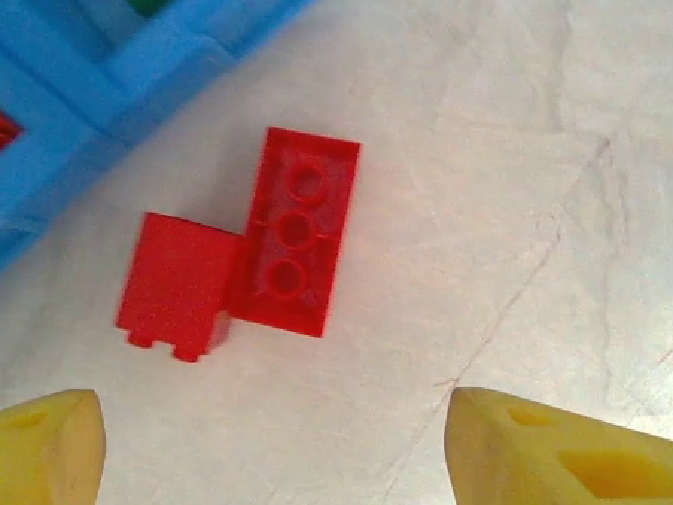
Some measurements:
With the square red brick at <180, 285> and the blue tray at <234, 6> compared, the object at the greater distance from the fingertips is the blue tray.
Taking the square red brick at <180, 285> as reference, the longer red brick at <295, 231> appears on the right side in the photo.
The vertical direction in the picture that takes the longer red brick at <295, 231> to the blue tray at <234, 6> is up.
